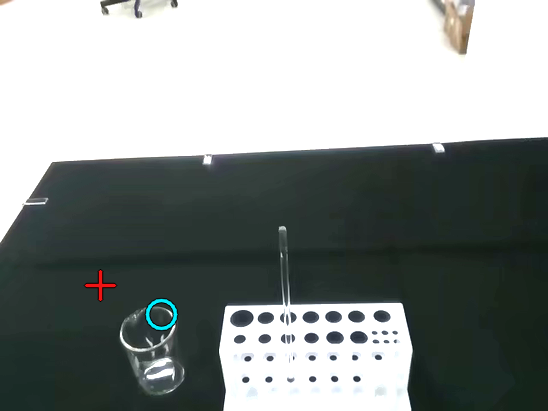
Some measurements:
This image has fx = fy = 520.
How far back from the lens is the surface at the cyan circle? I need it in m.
About 0.67 metres.

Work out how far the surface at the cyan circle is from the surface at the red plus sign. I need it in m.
About 0.22 metres.

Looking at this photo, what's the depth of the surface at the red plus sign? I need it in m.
About 0.84 metres.

